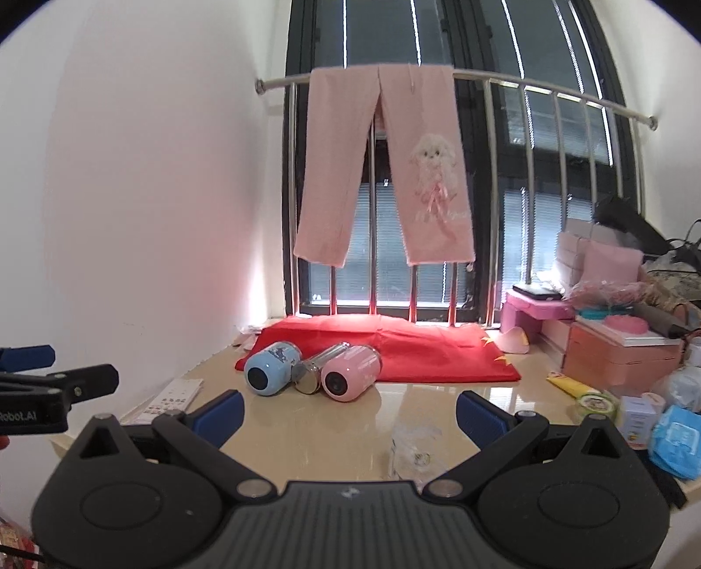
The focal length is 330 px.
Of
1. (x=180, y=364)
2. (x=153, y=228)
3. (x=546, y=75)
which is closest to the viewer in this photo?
(x=153, y=228)

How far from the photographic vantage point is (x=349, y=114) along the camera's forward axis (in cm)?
86.0

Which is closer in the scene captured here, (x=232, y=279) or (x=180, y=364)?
(x=180, y=364)

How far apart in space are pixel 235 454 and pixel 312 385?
0.21 meters

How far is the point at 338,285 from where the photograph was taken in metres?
1.11

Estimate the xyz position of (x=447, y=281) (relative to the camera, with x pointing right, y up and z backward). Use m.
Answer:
(0.336, 0.116, -1.112)

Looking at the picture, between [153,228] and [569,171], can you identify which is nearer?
[153,228]

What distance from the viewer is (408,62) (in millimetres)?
949

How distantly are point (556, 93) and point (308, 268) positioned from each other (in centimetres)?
112.7

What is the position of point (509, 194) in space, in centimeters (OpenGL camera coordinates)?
(53.5, 40.7, -96.7)

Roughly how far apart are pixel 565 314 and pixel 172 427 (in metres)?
0.88

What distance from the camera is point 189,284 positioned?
2.300ft

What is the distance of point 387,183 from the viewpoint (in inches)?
39.32

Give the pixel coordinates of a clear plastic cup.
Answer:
(414,447)

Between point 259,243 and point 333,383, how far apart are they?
0.70 metres

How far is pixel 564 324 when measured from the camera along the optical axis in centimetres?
69.8

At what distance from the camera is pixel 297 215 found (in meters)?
1.04

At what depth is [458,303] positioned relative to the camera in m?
1.08
